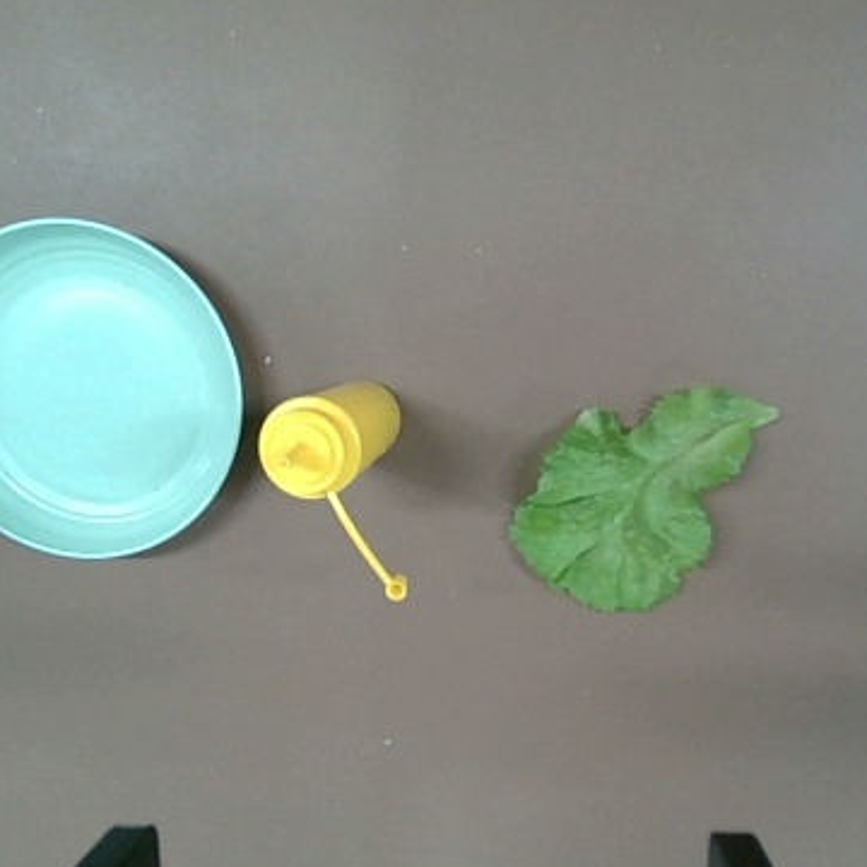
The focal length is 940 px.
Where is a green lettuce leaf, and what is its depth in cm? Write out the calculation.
Position in the image: (612, 523)
Edges: (580, 598), (681, 393)
Apparent span = √((681 − 580)² + (598 − 393)²) = 229 px
Real span ≈ 13.9 cm
Depth = focal length × real span / apparent span = 940 × 13.9 / 229 = 57.1 cm
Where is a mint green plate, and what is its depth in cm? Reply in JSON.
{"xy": [73, 360], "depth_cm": 55.7}
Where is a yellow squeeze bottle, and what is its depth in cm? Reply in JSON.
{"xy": [319, 439], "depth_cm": 41.4}
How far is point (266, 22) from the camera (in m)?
0.517
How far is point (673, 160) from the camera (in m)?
0.526
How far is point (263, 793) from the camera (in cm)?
62.4
